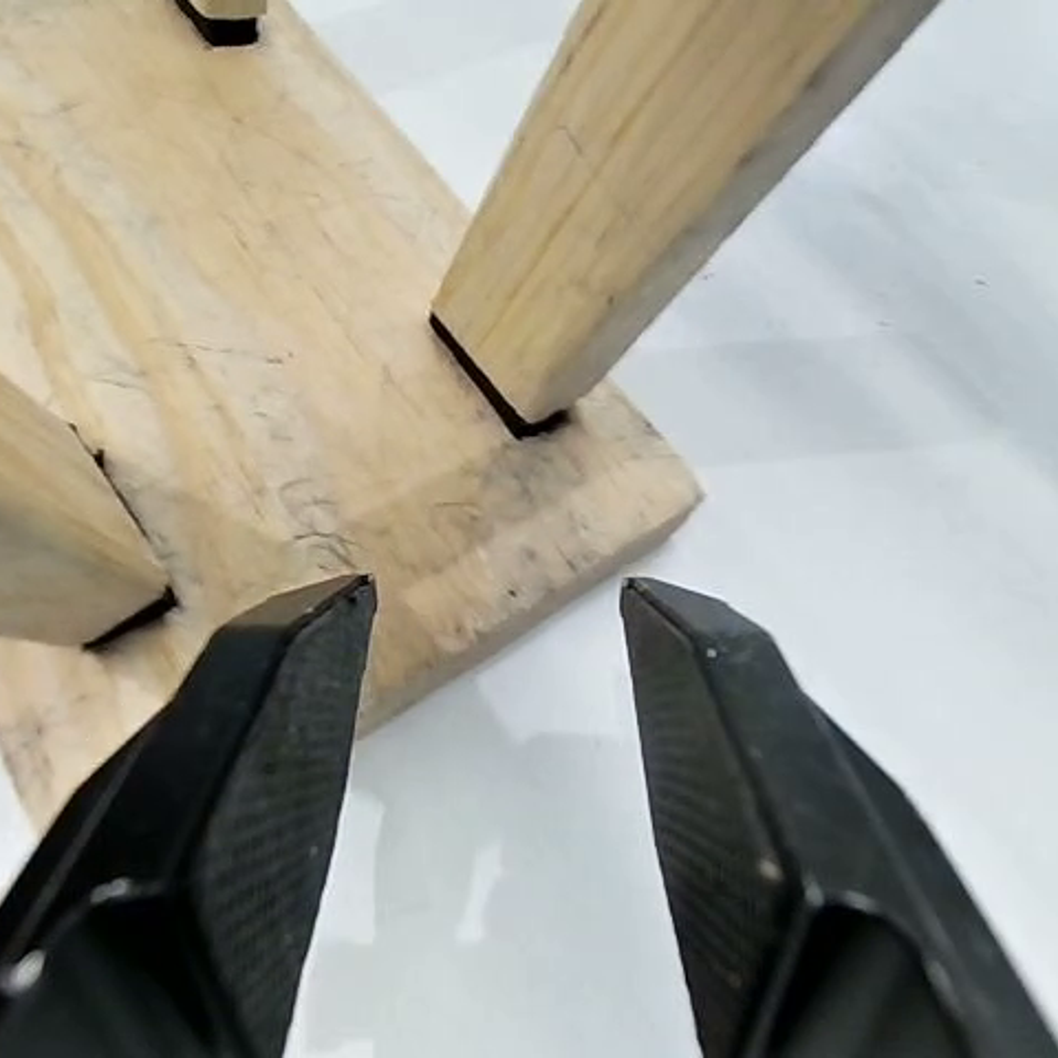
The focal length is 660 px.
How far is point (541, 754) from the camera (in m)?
0.144
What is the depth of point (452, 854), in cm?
13.3
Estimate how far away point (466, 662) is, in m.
0.140
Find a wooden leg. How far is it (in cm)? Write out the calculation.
Position in the image: (677, 109)
Opposite edges: (558, 57), (742, 221)
Size in pixels = sqrt((742 - 558)^2 + (221 - 57)^2) = 246 px
Physical size: about 3.7 cm
Distance from the camera = focal length * physical size / size in pixels = 660 * 3.7 / 246 = 9.9 cm
